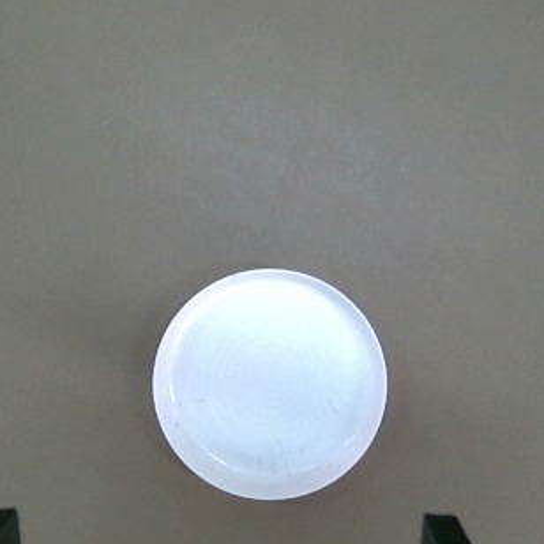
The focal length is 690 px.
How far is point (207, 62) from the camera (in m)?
0.549
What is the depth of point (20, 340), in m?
0.562
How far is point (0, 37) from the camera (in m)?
0.550
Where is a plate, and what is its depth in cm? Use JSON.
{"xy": [271, 366], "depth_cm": 55.4}
